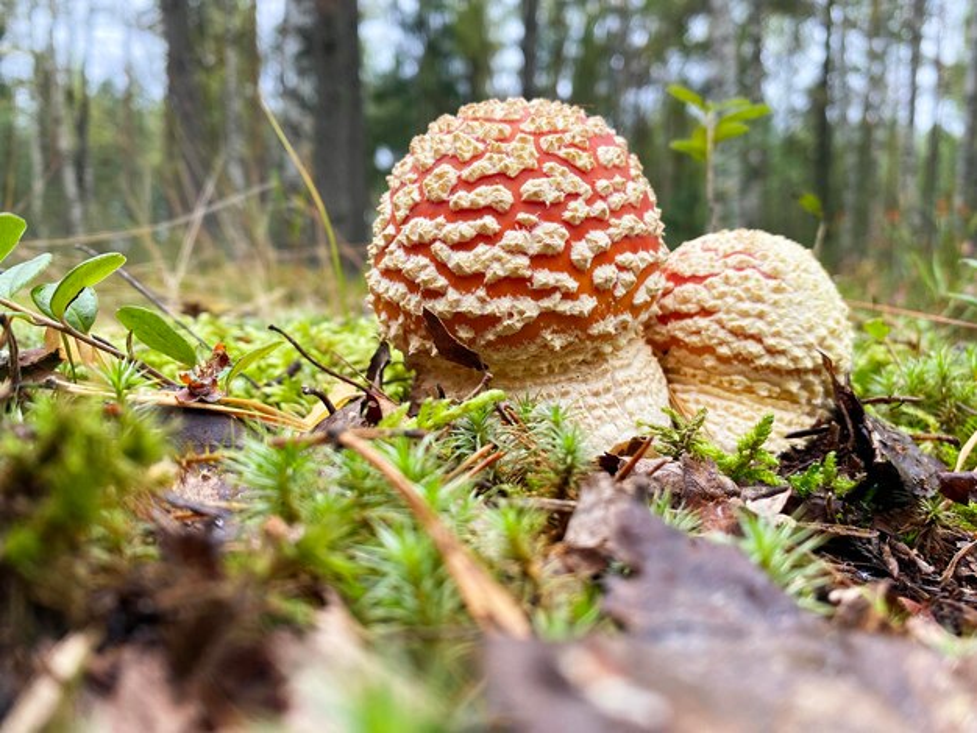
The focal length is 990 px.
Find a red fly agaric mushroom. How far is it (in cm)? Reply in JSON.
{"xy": [526, 261], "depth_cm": 23.7}
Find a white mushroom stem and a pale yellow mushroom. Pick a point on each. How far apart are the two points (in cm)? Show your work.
White mushroom stem: at (570, 384), depth: about 25.7 cm
Pale yellow mushroom: at (749, 332), depth: about 26.5 cm
Difference across the image: about 5.1 cm
Depth difference = 26.5 - 25.7 = 0.8 cm
Distance = sqrt(difference across the image^2 + depth difference^2) = sqrt(5.1^2 + 0.8^2) = 5.2 cm
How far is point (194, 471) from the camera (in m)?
0.20
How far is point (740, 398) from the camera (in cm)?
27.3
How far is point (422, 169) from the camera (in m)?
0.25
